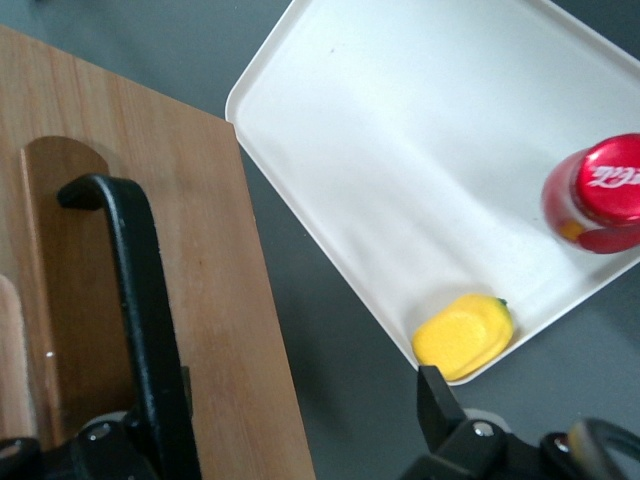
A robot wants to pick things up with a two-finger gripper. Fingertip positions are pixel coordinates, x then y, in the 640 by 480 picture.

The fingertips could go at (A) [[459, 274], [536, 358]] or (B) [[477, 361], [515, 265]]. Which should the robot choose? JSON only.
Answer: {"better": "A", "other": "finger_hits_object"}

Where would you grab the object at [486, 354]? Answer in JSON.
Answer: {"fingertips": [[447, 288], [515, 365]]}

